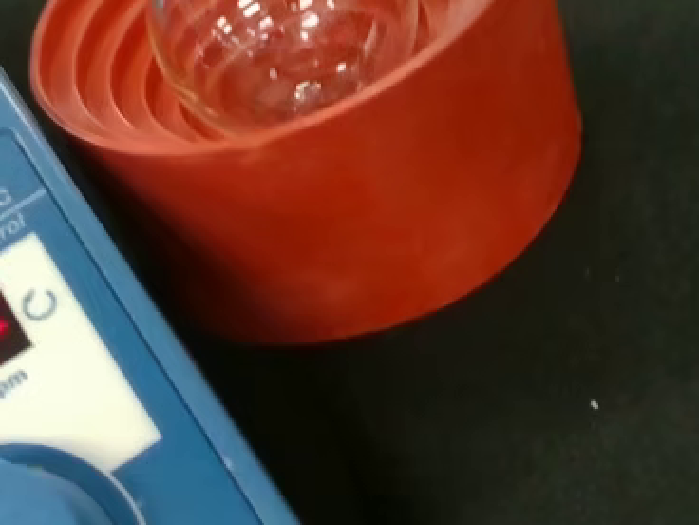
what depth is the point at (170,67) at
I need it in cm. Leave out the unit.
20.8

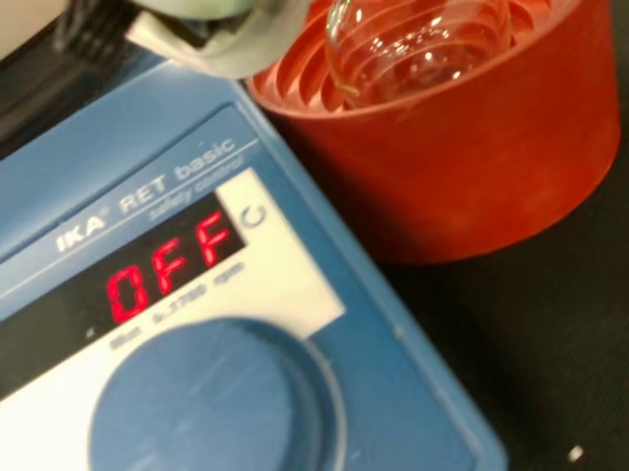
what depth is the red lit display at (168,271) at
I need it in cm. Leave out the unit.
11.6

